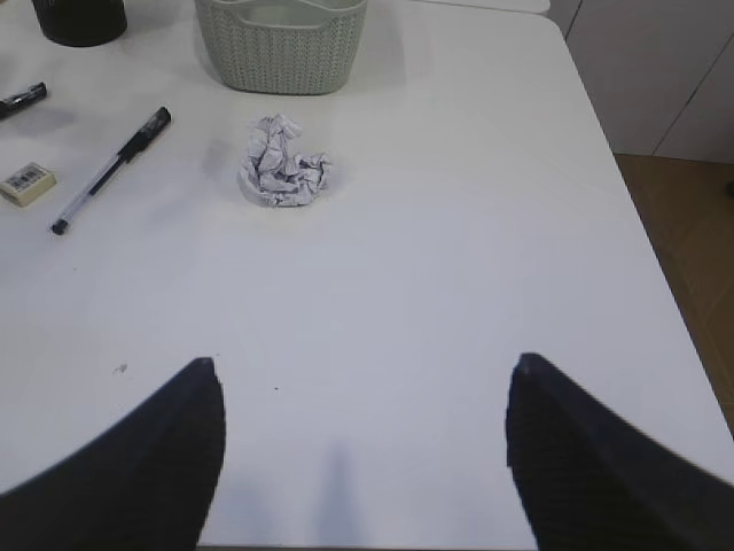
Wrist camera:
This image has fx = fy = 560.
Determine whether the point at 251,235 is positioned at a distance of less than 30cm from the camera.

no

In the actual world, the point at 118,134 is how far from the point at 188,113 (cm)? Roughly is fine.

6

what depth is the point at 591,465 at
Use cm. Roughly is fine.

8

